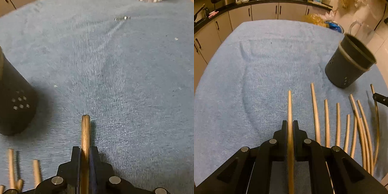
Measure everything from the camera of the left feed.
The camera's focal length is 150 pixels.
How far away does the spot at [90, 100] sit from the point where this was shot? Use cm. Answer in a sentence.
The spot at [90, 100] appears at a camera distance of 16.0 cm.
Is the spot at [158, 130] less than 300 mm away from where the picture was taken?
yes
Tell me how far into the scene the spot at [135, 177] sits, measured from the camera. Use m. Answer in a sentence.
In this image, the depth of the spot at [135, 177] is roughly 0.116 m.
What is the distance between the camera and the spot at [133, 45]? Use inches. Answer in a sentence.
The estimated depth of the spot at [133, 45] from the camera is 7.5 in.
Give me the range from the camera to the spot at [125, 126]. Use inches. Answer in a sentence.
From the viewpoint of this photo, the spot at [125, 126] is 5.5 in away.
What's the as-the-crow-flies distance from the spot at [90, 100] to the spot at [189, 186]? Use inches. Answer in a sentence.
The spot at [90, 100] and the spot at [189, 186] sit about 5.4 in from each other.
